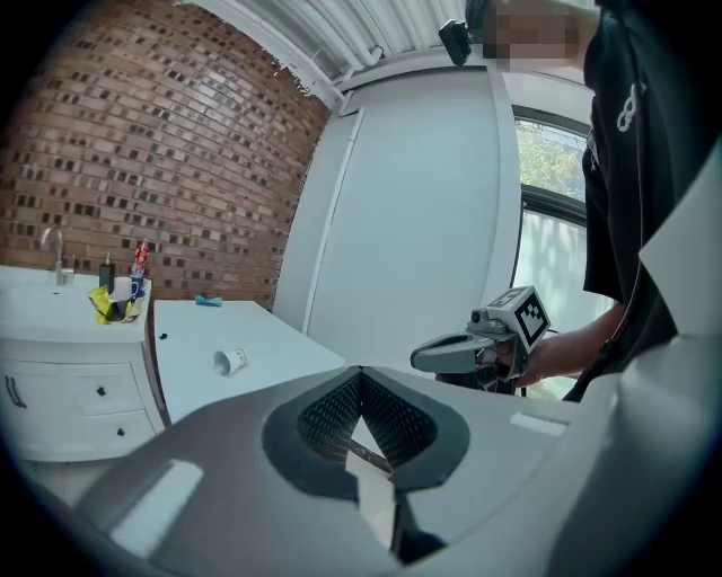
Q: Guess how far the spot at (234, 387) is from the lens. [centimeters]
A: The spot at (234, 387) sits about 34.1 cm away.
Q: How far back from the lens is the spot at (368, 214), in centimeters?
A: 90.5 cm, roughly.
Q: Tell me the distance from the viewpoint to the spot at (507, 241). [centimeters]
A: 54.3 cm or so.
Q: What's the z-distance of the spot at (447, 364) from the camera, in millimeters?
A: It's roughly 186 mm from the lens.
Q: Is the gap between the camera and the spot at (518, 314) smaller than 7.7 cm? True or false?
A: false
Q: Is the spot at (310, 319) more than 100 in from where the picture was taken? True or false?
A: false
